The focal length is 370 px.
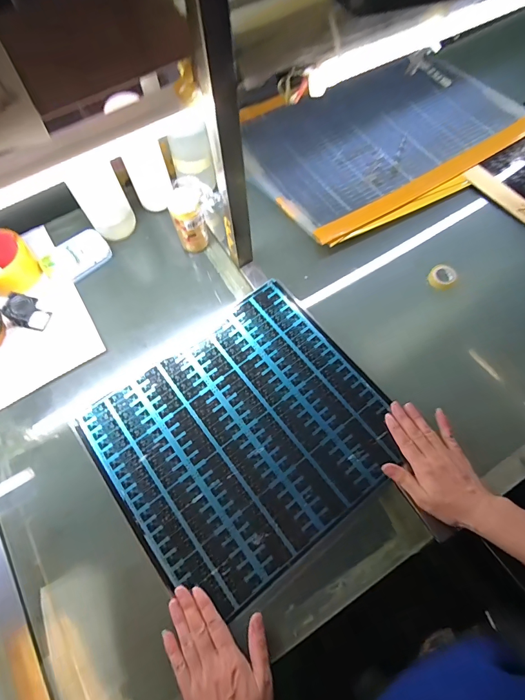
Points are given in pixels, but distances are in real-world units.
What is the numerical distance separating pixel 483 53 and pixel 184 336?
1.362 m

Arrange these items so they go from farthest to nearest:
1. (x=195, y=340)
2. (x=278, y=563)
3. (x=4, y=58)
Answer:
(x=195, y=340), (x=278, y=563), (x=4, y=58)

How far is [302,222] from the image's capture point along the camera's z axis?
665mm

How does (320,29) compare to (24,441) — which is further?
(24,441)

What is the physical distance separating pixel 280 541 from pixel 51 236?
65.6 cm

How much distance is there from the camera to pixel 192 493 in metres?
0.504

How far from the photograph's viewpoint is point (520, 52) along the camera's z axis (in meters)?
1.100

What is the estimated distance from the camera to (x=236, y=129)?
42.4cm

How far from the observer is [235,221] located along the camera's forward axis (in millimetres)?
545

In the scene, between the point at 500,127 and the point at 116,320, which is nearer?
the point at 116,320

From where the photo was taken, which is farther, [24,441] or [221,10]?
[24,441]

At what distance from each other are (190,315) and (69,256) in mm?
236

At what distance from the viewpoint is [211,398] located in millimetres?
553

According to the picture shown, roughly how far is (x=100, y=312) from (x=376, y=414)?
47.0cm

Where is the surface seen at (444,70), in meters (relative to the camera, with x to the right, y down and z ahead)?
(0.421, -0.648, 0.862)

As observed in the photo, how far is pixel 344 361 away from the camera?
570 mm

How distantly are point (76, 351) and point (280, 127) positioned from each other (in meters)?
0.628

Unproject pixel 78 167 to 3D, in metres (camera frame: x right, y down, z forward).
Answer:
(-0.278, -0.276, 0.562)

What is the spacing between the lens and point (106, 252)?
2.129 ft

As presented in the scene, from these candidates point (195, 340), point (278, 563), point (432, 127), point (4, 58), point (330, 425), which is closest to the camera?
point (4, 58)

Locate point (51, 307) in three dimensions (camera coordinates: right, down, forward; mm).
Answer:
(-355, -71, 625)

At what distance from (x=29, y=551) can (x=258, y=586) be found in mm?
304

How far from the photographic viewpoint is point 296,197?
27.59 inches
